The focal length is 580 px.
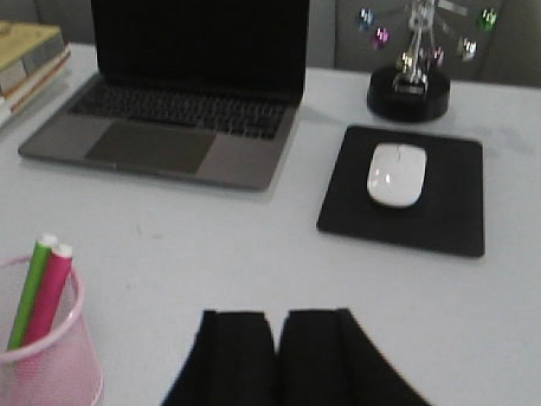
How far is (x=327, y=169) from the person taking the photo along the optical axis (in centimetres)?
67.5

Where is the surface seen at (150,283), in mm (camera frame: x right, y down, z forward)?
(-110, 74, 535)

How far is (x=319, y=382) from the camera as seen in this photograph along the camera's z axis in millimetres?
94

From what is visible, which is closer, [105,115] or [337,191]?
[337,191]

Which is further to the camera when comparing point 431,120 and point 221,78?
point 221,78

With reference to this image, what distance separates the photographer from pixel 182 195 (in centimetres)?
63.7

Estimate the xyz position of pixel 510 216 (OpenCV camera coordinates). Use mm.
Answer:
(249, 13, 609)

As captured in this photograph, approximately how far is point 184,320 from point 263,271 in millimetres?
88

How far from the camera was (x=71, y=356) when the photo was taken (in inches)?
15.55

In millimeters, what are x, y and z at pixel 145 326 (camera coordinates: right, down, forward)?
(-106, 104, 496)

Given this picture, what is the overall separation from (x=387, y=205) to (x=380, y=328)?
0.15m

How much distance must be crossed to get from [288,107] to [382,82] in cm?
12.9

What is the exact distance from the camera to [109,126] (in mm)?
730

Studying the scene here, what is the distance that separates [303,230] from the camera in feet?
1.94

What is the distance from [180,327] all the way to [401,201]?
0.848ft

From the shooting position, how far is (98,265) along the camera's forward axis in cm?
55.4

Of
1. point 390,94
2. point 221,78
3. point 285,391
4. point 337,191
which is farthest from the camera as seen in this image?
point 221,78

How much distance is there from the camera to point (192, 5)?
76.6 cm

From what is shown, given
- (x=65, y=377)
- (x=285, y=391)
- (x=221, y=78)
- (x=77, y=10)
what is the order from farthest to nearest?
(x=77, y=10) → (x=221, y=78) → (x=65, y=377) → (x=285, y=391)

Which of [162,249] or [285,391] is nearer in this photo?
[285,391]

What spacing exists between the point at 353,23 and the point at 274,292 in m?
0.61

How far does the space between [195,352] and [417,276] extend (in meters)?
0.47

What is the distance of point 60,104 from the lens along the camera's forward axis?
793 mm
